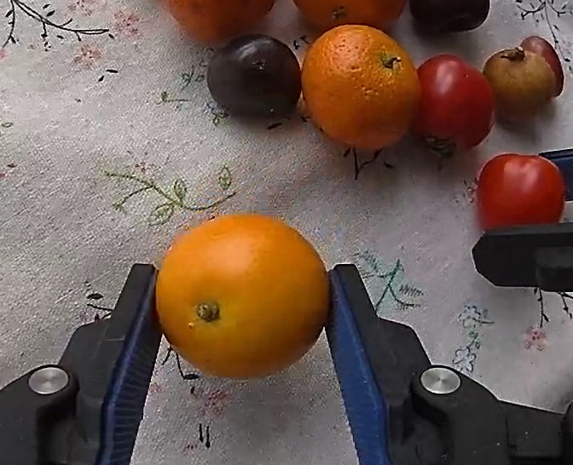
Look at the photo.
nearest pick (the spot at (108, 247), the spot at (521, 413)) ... The spot at (521, 413).
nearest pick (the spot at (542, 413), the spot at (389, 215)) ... The spot at (542, 413).
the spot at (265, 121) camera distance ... 16.4 cm.
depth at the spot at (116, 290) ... 14.5 cm.
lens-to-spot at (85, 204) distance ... 14.4 cm.
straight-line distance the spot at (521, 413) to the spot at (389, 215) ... 9.9 cm.
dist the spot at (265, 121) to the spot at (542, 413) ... 11.9 cm.
